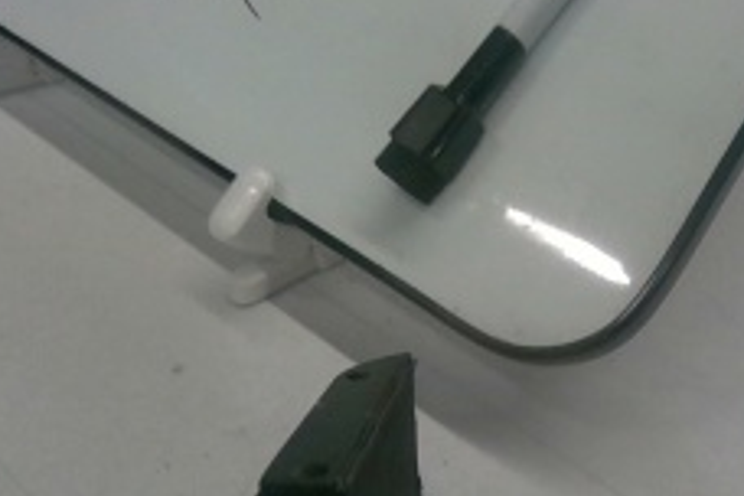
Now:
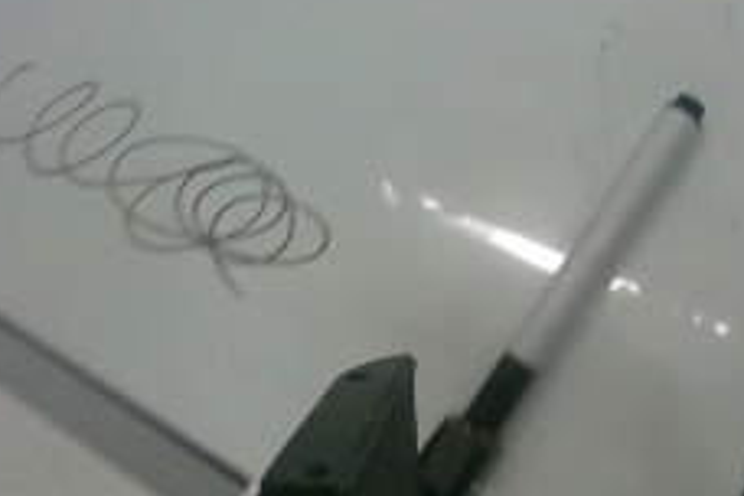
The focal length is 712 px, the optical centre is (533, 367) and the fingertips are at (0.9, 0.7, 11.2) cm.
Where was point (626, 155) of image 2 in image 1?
out of view
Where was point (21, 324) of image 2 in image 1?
[61, 59]
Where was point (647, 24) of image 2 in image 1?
out of view
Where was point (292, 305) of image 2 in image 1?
[304, 20]
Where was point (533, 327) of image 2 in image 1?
[523, 3]
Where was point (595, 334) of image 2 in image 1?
[579, 34]
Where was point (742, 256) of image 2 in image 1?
out of view
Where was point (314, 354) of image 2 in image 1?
[326, 68]
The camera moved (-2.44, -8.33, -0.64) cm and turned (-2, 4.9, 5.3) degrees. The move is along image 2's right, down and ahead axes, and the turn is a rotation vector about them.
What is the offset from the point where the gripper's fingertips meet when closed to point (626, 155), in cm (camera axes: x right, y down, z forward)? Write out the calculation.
Same point in image 1: out of view, so can't triangulate
Depth ≈ 18.0 cm
Right of the camera = (x − centre x) × depth / focal length = (626 − 533) × 18.0 / 712 = 2.4 cm
Down from the camera = (y − centre y) × depth / focal length = (155 − 367) × 18.0 / 712 = -5.4 cm
Offset = (right, down, depth) − fingertips = (2.4, -5.4, 18.0) − (0.9, 0.7, 11.2) = (1.5, -6.1, 6.8) cm
Between the fingers? no
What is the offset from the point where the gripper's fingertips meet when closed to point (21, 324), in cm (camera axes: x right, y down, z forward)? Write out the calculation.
Same point in image 1: (61, 59)
Lens distortion: small
Without the rotation = (61, 59) rotated by (2, -4.9, -5.3) degrees = (-71, 59)
Shift in y = 59 − 324 = -265 px
Pixels from centre = 59 − 367 = -308 px
Depth = (focal length × move down − pixels from centre × move ahead) / shift = (712 × (-8.33) − (-308) × (-0.64)) / (-265) = (-5930.96 − 197.12) / (-265) = -6128.08 / (-265) = 23.1 cm
Right of the camera ≈ -16.8 cm
Down from the camera ≈ -1.4 cm
Offset = (right, down, depth) − fingertips = (-16.8, -1.4, 23.1) − (0.9, 0.7, 11.2) = (-17.7, -2.1, 11.9) cm
Between the fingers? no
